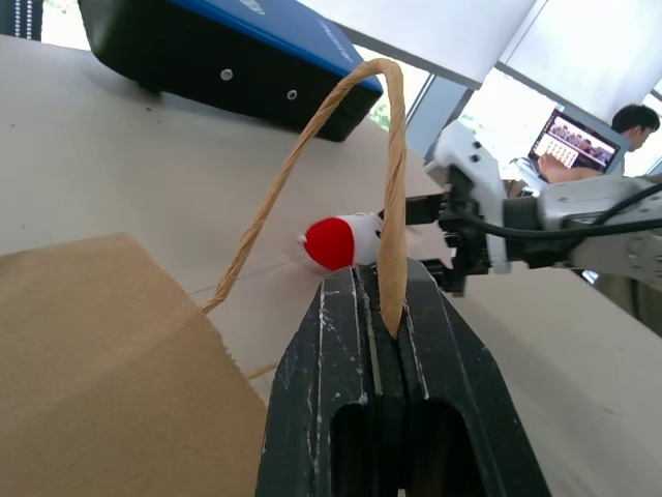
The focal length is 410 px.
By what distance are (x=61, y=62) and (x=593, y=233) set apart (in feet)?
1.636

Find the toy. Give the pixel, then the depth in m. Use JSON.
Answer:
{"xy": [336, 241], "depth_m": 0.328}

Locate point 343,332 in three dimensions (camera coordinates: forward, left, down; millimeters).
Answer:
(65, -2, 13)

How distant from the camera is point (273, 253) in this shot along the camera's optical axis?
0.345 meters

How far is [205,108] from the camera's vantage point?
0.480 m

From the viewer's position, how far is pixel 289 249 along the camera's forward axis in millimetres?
358

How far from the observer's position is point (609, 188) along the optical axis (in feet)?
0.893

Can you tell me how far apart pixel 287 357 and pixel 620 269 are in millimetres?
289

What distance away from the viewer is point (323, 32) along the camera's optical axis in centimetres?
55.4

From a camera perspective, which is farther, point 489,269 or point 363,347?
point 489,269

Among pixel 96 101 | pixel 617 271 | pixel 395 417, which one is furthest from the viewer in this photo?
pixel 96 101

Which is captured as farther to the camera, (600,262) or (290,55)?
(290,55)

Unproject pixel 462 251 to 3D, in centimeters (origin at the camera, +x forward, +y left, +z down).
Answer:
(30.2, -9.8, 0.1)

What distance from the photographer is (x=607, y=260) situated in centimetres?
27.3

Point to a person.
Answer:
[631,124]

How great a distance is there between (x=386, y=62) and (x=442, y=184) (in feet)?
0.560

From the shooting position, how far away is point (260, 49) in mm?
429

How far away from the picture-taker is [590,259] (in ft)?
0.915
